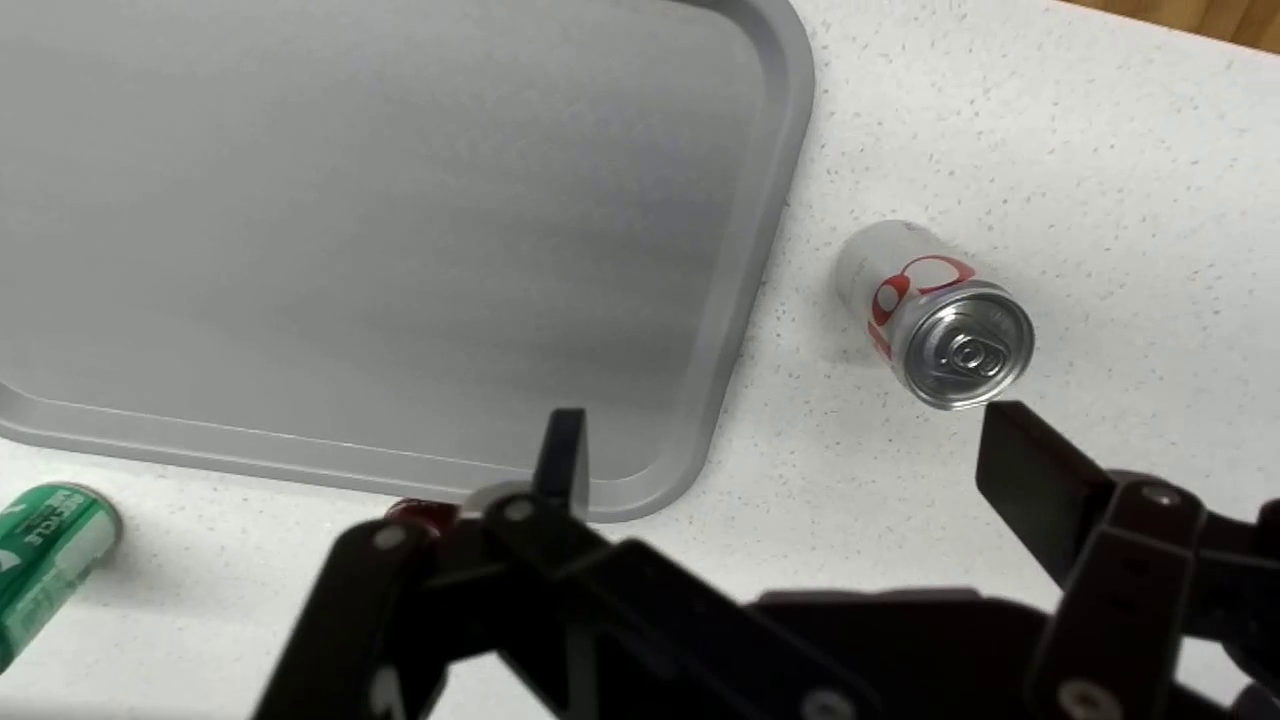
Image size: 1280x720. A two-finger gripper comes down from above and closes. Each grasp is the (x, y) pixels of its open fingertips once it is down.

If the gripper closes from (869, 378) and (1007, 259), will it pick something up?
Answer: Yes

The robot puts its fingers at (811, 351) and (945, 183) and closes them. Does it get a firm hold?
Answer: No

